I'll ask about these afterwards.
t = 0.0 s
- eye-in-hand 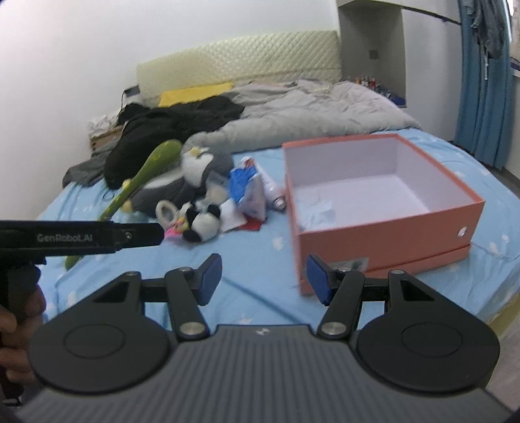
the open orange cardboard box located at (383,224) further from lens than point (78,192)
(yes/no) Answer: No
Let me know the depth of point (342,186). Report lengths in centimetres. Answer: 57.2
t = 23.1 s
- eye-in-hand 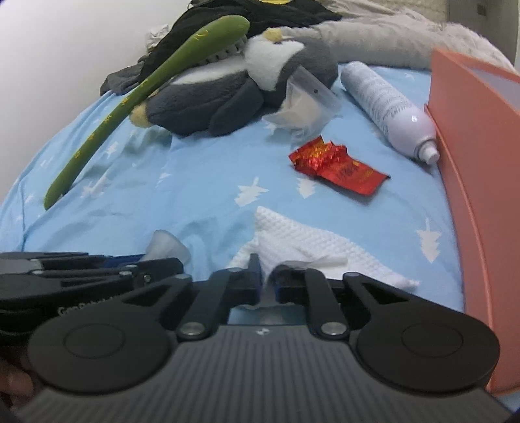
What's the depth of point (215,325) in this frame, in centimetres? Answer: 6.0
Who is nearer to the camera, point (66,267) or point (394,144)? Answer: point (66,267)
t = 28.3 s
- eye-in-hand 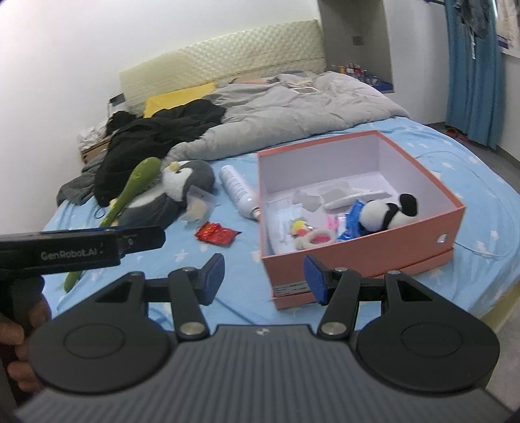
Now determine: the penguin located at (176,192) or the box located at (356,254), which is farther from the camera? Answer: penguin
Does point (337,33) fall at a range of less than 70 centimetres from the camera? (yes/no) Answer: No
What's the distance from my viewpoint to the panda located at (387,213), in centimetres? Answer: 35.7
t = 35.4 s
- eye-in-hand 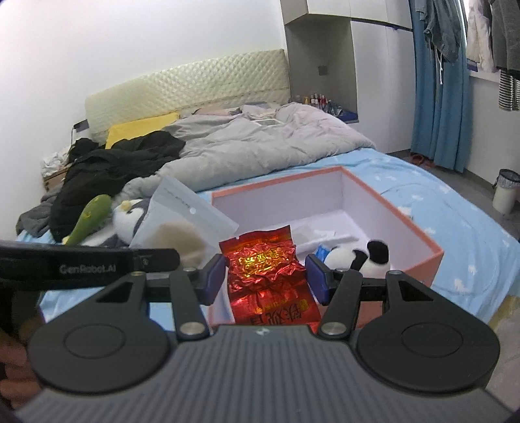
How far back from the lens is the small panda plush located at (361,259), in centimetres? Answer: 32.8
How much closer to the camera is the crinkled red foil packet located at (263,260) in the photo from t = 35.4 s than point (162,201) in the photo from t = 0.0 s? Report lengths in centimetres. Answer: 39.3
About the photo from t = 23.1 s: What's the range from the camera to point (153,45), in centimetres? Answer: 142.3
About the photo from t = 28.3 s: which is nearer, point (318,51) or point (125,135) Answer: point (125,135)
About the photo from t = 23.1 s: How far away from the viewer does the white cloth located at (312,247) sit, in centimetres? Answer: 13.0
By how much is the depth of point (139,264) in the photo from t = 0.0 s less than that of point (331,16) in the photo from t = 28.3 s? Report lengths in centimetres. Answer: 114.1
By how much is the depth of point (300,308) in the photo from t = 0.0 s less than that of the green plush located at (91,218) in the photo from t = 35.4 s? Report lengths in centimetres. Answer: 13.8
